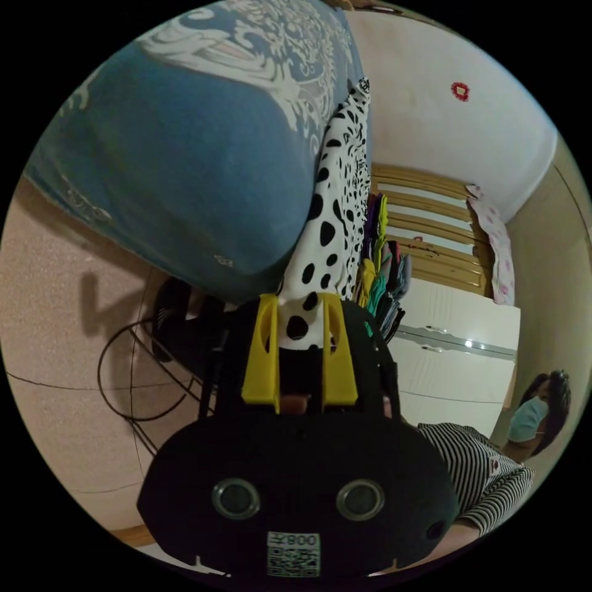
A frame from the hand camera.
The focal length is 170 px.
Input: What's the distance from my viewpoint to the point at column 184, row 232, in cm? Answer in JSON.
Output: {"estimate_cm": 12}
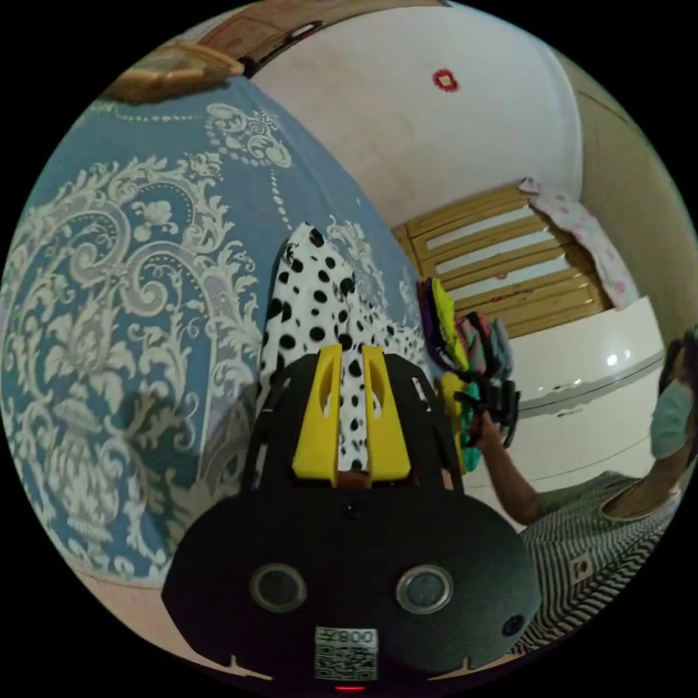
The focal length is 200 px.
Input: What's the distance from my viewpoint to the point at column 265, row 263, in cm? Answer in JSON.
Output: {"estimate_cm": 24}
